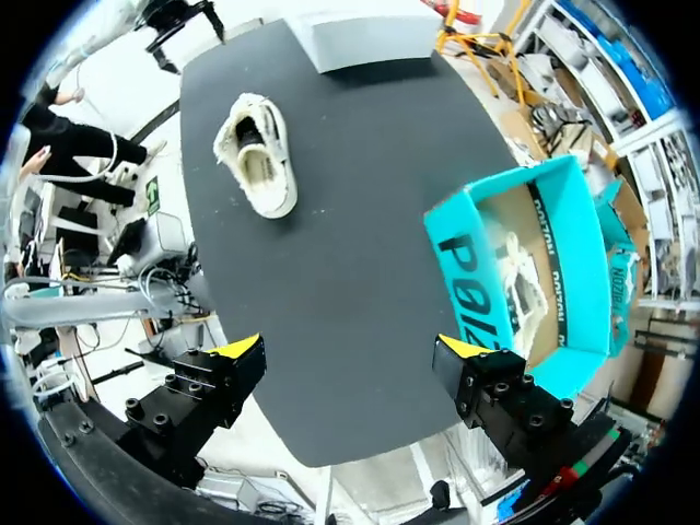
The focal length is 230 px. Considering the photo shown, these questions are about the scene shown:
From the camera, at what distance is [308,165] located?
1.226 ft

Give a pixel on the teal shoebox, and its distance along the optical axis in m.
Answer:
(524, 273), 0.278 m

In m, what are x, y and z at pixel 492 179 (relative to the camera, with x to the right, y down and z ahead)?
(0.163, -0.090, 0.216)

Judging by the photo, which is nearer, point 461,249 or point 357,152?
point 461,249

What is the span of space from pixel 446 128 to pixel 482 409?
47.4cm

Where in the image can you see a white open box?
(361,37)

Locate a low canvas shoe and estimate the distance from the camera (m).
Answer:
(258, 154), 0.329 m

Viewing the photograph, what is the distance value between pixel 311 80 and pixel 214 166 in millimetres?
274

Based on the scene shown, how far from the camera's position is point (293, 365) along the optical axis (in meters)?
0.357

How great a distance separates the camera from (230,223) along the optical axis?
36.8cm

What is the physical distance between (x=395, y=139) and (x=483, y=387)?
0.414 m

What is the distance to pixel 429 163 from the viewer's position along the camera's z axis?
37.5 centimetres

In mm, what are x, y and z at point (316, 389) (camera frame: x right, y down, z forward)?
(-58, 229, 354)

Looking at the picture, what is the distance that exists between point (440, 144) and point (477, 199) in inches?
5.20

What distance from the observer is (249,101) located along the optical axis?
0.312 metres

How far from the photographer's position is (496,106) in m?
1.175

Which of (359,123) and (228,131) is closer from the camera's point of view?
(228,131)

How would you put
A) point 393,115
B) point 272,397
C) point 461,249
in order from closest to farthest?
point 461,249
point 272,397
point 393,115

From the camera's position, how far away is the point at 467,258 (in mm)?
262

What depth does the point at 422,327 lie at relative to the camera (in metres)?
0.360
